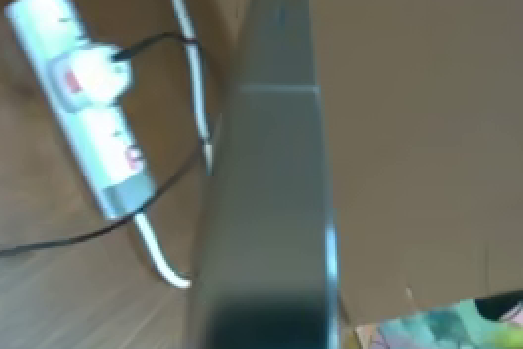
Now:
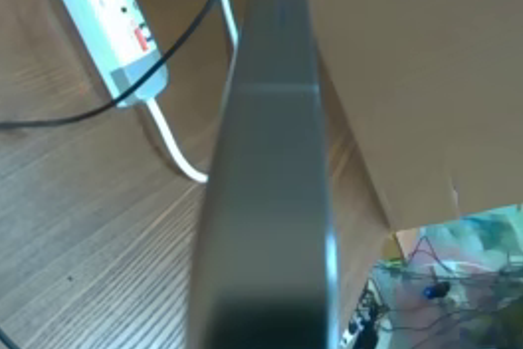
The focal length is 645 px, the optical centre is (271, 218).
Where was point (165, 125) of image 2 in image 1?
[150, 234]
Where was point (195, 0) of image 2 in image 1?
[173, 121]
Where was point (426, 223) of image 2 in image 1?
[383, 319]
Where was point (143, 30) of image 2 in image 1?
[132, 151]
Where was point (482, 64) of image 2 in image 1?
[429, 174]
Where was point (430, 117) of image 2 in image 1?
[384, 222]
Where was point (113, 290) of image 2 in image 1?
out of view
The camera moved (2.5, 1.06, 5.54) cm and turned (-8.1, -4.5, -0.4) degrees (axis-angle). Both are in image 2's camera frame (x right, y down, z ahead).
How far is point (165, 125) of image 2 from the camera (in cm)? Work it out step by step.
Match in image 1: (150, 234)
Lens distortion: small
Without the rotation = (150, 234) rotated by (8.1, 4.5, 0.4) degrees = (201, 142)
Shift in x = 201 - 165 = 36 px
Pixels from centre = 201 - 271 = -70 px
Depth = (focal length × move right - pixels from centre × move ahead) / shift = (645 × 2.5 - (-70) × 5.54) / 36 = (1612.5 - (-387.8)) / 36 = 2000.3 / 36 = 55.6 cm
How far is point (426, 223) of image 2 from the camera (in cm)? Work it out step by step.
Match in image 1: (383, 319)
Lens distortion: small
Without the rotation = (383, 319) rotated by (8.1, 4.5, 0.4) degrees = (434, 229)
Shift in x = 434 - 426 = 8 px, too small to triangulate
Estimated depth ≈ 95.4 cm
